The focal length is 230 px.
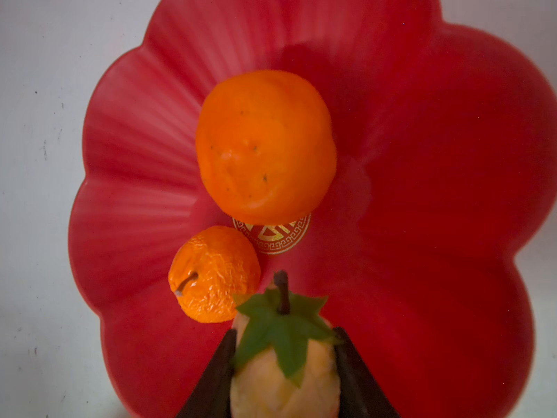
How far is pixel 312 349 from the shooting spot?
0.238 feet

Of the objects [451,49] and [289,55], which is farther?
[289,55]

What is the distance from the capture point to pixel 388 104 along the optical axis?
120mm

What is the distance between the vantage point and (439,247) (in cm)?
10.4

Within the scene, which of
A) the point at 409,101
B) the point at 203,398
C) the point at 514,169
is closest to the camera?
the point at 203,398

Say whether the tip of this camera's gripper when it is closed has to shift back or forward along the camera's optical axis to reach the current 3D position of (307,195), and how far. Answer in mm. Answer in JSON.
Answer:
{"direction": "forward", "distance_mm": 20}

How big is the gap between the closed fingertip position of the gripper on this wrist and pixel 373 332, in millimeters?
57

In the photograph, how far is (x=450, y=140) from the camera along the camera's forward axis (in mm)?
101

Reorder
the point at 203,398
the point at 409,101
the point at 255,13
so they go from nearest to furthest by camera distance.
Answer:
the point at 203,398 < the point at 409,101 < the point at 255,13

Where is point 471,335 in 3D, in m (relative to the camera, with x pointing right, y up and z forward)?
(0.076, -0.047, 0.091)

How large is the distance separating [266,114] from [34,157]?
0.33 metres

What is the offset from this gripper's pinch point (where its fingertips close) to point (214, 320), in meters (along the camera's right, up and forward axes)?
(-0.040, -0.014, 0.051)

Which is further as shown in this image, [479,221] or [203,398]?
[479,221]

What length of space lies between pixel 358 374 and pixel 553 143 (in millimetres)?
97

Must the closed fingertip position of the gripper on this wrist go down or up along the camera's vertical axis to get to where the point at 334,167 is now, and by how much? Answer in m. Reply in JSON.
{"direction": "up", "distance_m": 0.070}

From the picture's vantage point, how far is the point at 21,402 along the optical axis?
0.864 ft

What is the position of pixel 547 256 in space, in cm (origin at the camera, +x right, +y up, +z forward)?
(13.5, -2.2, 11.5)

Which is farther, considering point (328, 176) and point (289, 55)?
point (289, 55)

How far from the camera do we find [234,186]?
10.6 centimetres

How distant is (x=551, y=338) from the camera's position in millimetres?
113

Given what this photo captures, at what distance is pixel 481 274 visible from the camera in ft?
0.29

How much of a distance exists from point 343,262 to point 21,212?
0.37 metres

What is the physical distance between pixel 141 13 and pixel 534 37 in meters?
0.30

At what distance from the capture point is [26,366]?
0.863 feet

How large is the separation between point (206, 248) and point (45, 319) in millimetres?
248

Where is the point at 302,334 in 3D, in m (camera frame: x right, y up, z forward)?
(0.008, -0.037, 0.074)

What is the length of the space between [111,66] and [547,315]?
0.932ft
